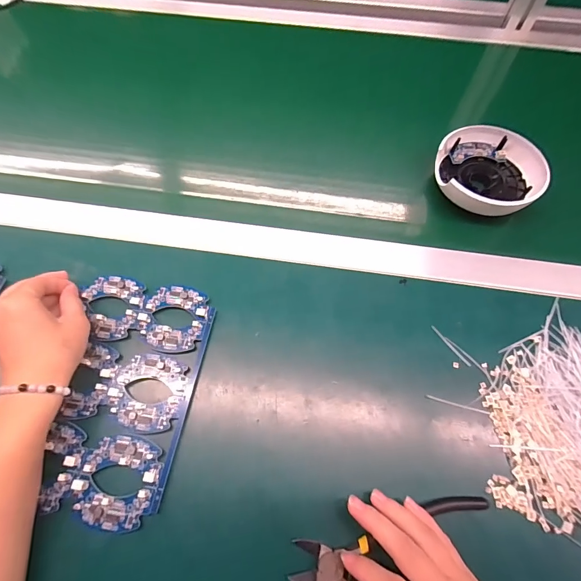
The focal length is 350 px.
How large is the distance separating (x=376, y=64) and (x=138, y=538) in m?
1.098

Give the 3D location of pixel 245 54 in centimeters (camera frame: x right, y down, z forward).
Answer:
(-13.1, -68.2, 100.4)

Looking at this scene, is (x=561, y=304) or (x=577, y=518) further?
(x=561, y=304)

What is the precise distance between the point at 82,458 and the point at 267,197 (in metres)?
0.312

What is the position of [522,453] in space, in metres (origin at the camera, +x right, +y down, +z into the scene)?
(0.192, 0.134, 0.287)

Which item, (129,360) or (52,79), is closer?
(129,360)

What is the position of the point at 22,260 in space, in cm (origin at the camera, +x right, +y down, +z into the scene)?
(-27.9, -3.1, 36.2)

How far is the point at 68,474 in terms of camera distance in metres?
0.272

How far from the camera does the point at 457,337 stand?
0.334 m

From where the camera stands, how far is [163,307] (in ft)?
1.103

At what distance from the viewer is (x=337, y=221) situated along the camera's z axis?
16.74 inches

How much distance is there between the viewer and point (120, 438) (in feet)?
0.935

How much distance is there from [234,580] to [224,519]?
0.126 feet

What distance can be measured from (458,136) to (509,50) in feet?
1.213

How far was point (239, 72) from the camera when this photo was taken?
1033 mm

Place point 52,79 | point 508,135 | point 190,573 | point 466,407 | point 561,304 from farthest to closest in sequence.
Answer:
point 52,79
point 508,135
point 561,304
point 466,407
point 190,573

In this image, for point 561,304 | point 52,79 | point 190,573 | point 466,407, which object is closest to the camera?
point 190,573

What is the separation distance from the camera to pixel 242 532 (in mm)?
263

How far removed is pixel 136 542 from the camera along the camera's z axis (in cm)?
26.0

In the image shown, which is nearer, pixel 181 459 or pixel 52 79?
pixel 181 459

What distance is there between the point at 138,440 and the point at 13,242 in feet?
0.829

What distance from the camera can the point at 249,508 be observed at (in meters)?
0.271

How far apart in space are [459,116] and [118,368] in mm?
815
